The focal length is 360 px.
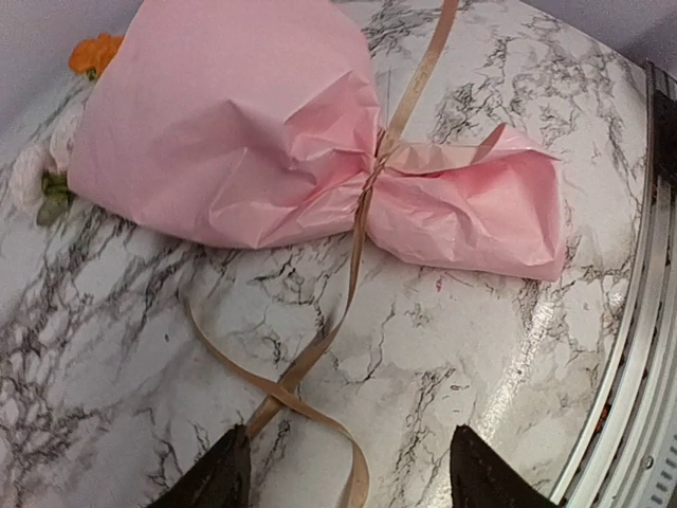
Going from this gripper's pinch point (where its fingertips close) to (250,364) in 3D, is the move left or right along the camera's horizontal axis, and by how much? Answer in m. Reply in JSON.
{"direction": "left", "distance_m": 0.061}

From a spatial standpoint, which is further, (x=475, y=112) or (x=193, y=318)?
(x=475, y=112)

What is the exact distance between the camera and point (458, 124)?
0.972 ft

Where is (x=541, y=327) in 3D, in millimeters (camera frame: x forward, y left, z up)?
(222, -137, -46)

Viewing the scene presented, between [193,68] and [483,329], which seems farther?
[483,329]

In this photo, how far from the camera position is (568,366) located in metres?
0.210

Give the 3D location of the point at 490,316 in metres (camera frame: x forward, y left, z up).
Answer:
(0.226, -0.098, -0.038)

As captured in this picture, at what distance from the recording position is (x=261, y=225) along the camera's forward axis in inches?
8.73

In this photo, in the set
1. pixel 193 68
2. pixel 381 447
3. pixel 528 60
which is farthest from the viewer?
pixel 528 60

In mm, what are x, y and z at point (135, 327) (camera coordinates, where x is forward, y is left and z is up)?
(224, 150, -48)

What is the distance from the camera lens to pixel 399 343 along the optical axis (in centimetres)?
22.1

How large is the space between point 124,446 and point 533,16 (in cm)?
69.4

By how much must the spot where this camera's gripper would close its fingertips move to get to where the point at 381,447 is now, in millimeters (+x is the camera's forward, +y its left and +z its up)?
(102, -21, -59)

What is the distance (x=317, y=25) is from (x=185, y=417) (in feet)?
0.870

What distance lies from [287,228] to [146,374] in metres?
0.140

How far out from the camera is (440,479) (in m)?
0.185

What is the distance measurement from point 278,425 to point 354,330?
0.253ft

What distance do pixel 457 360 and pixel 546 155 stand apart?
0.458ft

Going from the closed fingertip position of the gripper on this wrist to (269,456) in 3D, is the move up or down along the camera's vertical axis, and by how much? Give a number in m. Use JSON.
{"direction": "down", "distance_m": 0.066}

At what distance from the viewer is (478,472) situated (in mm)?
67

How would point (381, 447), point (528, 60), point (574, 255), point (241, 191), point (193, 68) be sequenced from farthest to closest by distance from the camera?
1. point (528, 60)
2. point (574, 255)
3. point (241, 191)
4. point (381, 447)
5. point (193, 68)

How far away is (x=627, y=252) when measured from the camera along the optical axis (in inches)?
9.62

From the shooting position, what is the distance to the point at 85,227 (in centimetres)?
25.8

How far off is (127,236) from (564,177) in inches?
14.89

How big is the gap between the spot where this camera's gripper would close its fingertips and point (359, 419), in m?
0.117

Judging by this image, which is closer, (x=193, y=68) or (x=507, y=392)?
(x=193, y=68)

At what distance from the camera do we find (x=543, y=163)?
7.54 inches
